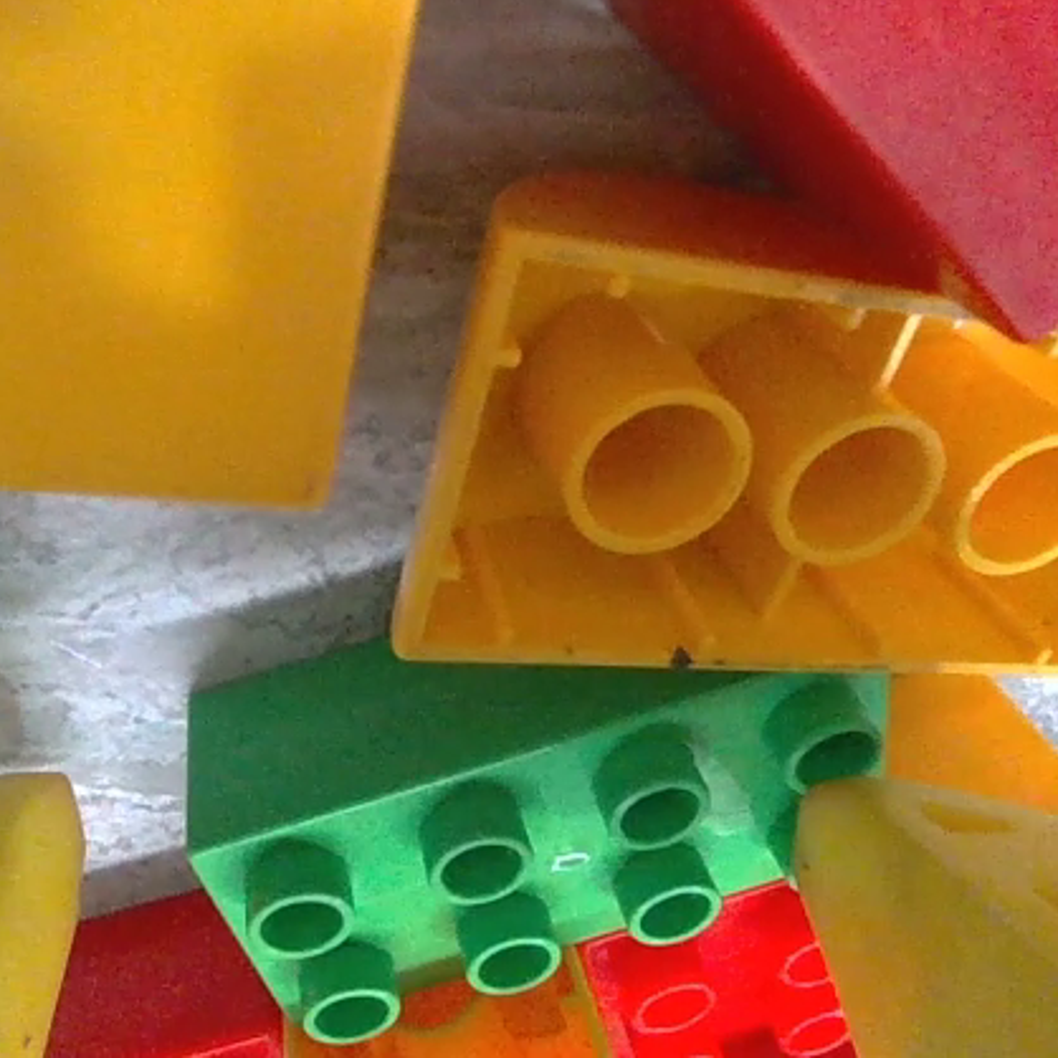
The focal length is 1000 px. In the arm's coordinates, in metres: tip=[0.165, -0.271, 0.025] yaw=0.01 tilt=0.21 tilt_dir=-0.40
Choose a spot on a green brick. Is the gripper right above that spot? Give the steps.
Green brick: pixel (545, 803)
Spot straight below the gripper: (441, 825)
Offset right in the picture ≈ 0.009 m
Offset up in the picture ≈ 0.005 m
Picture right, in the arm's axes = (cos(yaw), sin(yaw)) = (cos(0.01), sin(0.01)) = (1.000, 0.010)
Picture up, in the arm's axes = (-sin(yaw), cos(yaw)) = (-0.010, 1.000)
Move = offset right × picture right + offset up × picture up = 0.009 × (1.000, 0.010) + 0.005 × (-0.010, 1.000) = (0.009, 0.005) m
Goal = tip + move = (0.165, -0.271) + (0.009, 0.005) = (0.174, -0.266) m
Length of the move = √(0.009² + 0.005²) = 0.010 m
Lined up (within 0.02 m)? 0.010 < 0.02, so yes
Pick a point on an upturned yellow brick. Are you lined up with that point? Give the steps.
Upturned yellow brick: pixel (796, 477)
Spot straight below the gripper: (441, 825)
Offset right in the picture ≈ 0.024 m
Offset up in the picture ≈ 0.040 m
Picture right, in the arm's axes = (cos(yaw), sin(yaw)) = (cos(0.01), sin(0.01)) = (1.000, 0.010)
Picture up, in the arm's axes = (-sin(yaw), cos(yaw)) = (-0.010, 1.000)
Move = offset right × picture right + offset up × picture up = 0.024 × (1.000, 0.010) + 0.040 × (-0.010, 1.000) = (0.024, 0.040) m
Goal = tip + move = (0.165, -0.271) + (0.024, 0.040) = (0.189, -0.231) m
Length of the move = √(0.024² + 0.040²) = 0.047 m
Lined up (within 0.02 m)? 0.047 ≥ 0.02, so no
